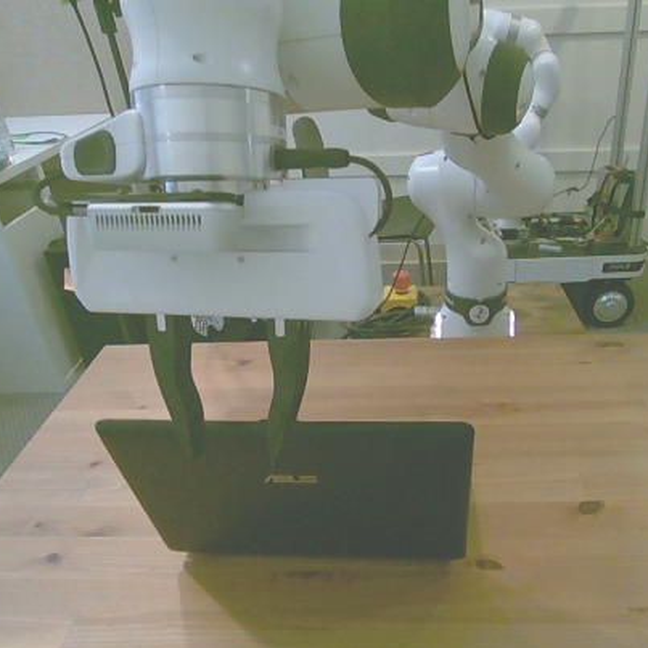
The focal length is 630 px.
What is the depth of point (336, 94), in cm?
40.0
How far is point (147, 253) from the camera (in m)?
0.379
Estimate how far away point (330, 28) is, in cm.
36.6
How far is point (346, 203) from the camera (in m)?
0.338
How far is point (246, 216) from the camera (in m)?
0.356
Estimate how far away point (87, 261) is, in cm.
39.1
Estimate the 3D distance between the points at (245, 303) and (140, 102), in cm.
11.7
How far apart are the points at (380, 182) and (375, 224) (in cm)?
2.2
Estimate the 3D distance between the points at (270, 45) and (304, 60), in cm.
4.4
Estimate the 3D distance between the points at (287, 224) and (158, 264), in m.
0.087
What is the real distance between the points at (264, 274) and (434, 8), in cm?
17.5
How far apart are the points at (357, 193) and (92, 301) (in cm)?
18.6
